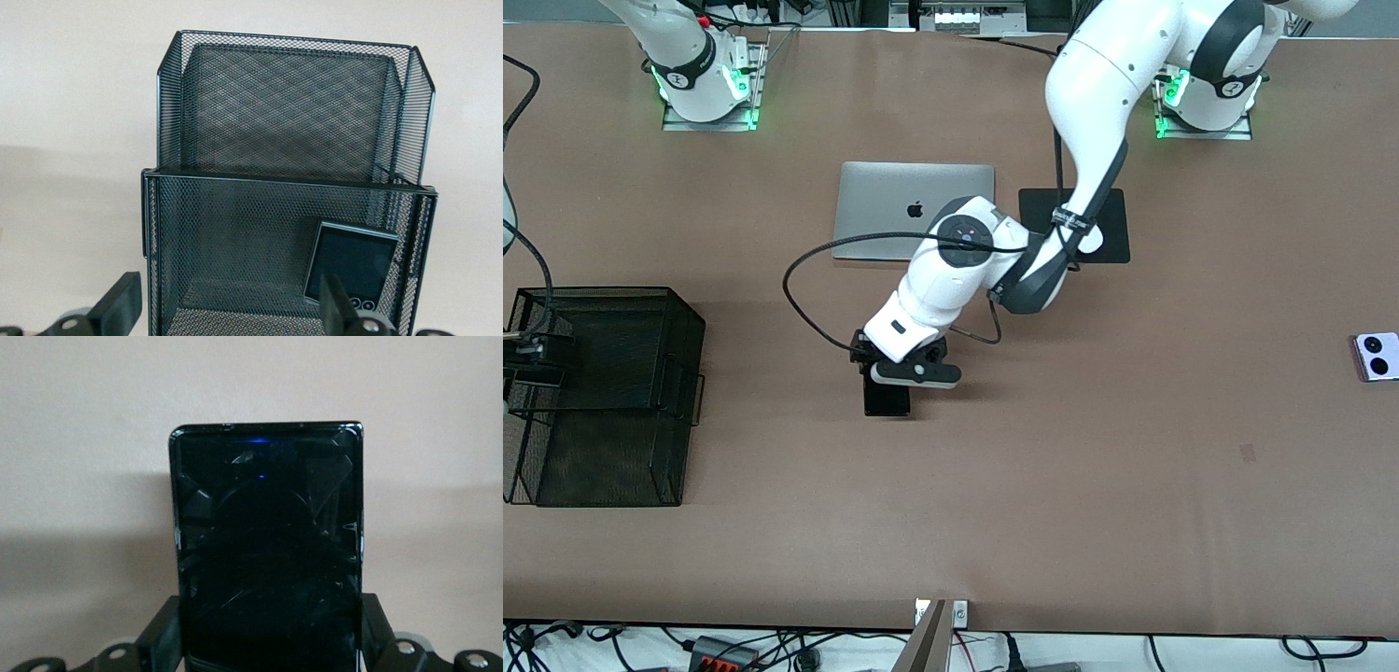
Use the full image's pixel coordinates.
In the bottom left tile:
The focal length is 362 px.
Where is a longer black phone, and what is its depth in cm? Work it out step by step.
Location: (267, 542)
Endpoints: (177, 556), (361, 556)
Span in the image = 361 - 177 = 184 px
Actual span ≈ 6.9 cm
Depth = focal length · actual span / span in the image = 362 · 6.9 / 184 = 13.6 cm
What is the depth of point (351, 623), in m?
0.137
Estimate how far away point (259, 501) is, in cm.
13.0
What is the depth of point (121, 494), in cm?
21.2
